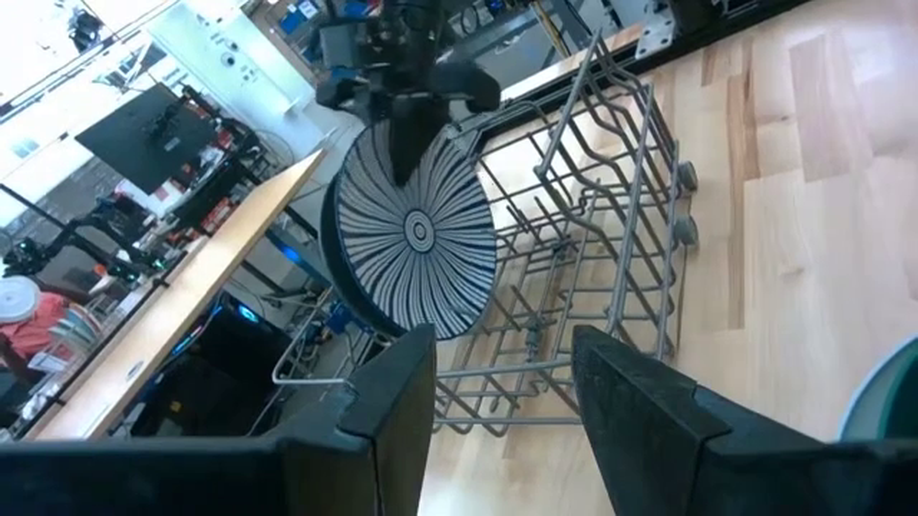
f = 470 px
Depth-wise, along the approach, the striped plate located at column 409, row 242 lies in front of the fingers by 31.4 centimetres.
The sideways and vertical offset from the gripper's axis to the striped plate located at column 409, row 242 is 6.1 centimetres to the left and 7.4 centimetres down.
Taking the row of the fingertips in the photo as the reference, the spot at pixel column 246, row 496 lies below it.
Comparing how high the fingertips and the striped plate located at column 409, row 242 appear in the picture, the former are lower.
